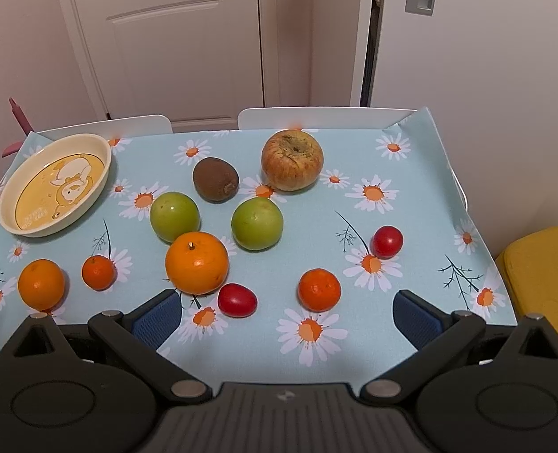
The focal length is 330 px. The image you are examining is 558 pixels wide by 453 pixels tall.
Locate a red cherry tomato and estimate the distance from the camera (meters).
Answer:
(237, 300), 0.288 meters

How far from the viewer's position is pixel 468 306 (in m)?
0.295

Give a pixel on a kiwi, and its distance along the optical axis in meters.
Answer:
[215,179], 0.374 meters

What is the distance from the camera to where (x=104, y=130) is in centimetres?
46.7

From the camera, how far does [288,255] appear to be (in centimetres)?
34.4

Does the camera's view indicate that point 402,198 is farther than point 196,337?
Yes

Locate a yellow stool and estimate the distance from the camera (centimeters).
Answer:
(555, 292), 63.5 centimeters

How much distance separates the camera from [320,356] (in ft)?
0.904

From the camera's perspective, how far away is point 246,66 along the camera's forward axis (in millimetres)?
1239

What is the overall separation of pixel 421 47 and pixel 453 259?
33.7 centimetres

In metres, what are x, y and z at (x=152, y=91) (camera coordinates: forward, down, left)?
(1.306, -0.597, 0.565)

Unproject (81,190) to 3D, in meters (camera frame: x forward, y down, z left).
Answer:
(0.406, -0.049, 0.278)

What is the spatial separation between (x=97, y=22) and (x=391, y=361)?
4.846 feet

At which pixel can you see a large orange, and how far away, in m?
[196,263], 0.287 m

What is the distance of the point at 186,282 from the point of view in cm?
28.8

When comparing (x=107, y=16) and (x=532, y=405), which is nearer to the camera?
(x=532, y=405)

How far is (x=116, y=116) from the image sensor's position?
54.85 inches

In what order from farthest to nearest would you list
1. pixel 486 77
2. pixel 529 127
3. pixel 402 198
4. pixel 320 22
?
1. pixel 320 22
2. pixel 529 127
3. pixel 486 77
4. pixel 402 198

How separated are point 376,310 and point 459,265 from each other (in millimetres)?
116

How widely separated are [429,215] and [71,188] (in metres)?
0.486

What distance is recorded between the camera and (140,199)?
0.400 metres

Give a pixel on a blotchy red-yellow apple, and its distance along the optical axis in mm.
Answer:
(293,160), 356 mm

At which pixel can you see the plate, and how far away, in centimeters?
[13, 190], 39.1 centimeters
